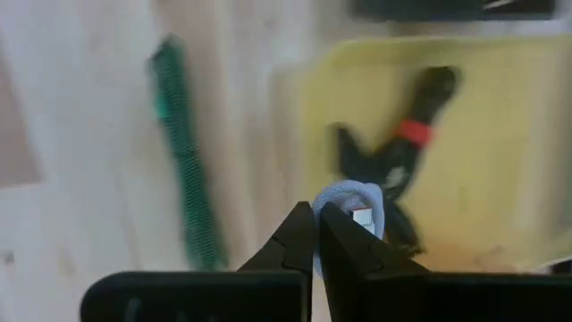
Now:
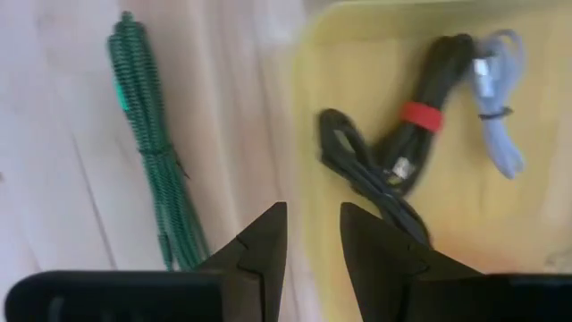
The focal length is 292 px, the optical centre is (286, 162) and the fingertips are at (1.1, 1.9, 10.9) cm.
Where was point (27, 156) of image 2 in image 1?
[69, 158]
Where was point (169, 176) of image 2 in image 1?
[197, 177]
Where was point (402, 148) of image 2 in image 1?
[397, 158]
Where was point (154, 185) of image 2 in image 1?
[184, 184]
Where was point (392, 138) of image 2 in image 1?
[389, 149]
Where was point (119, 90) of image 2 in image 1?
[159, 103]
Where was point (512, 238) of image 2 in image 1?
[488, 237]
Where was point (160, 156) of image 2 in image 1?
[191, 160]
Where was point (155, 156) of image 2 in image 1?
[188, 159]
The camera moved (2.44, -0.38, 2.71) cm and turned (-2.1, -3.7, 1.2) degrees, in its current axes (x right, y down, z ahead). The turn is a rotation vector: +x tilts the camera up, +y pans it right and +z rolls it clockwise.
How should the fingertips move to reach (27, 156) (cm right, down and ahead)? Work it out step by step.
Match in image 1: (69, 158)
Lens distortion: small
With the camera's turn undone = (69, 158) rotated by (2.1, 3.7, -1.2) degrees = (97, 152)
Disparity in x = 97 − 27 = 70 px
Pixels from centre = 97 − 286 = -189 px
Depth = (focal length × move right − pixels from centre × move ahead) / disparity = (292 × 2.44 − (-189) × 2.71) / 70 = (712.48 − (-512.19)) / 70 = 1224.67 / 70 = 17.5 cm
Right of the camera ≈ -15.8 cm
Down from the camera ≈ -0.4 cm
Offset = (right, down, depth) − fingertips = (-15.8, -0.4, 17.5) − (1.1, 1.9, 10.9) = (-16.9, -2.3, 6.6) cm
Is that point where the fingertips would close? no
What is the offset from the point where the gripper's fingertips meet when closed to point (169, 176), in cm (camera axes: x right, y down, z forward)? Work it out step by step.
Match in image 1: (197, 177)
Lens distortion: small
With the camera's turn undone = (197, 177) rotated by (2.1, 3.7, -1.2) degrees = (218, 168)
Disparity in x = 218 − 169 = 49 px
Pixels from centre = 218 − 286 = -68 px
Depth = (focal length × move right − pixels from centre × move ahead) / disparity = (292 × 2.44 − (-68) × 2.71) / 49 = (712.48 − (-184.28)) / 49 = 896.76 / 49 = 18.3 cm
Right of the camera = (x − centre x) × depth / focal length = (169 − 286) × 18.3 / 292 = -7.3 cm
Down from the camera = (y − centre y) × depth / focal length = (176 − 162) × 18.3 / 292 = 0.9 cm
Offset = (right, down, depth) − fingertips = (-7.3, 0.9, 18.3) − (1.1, 1.9, 10.9) = (-8.4, -1.0, 7.4) cm
Is that point where the fingertips would close? no
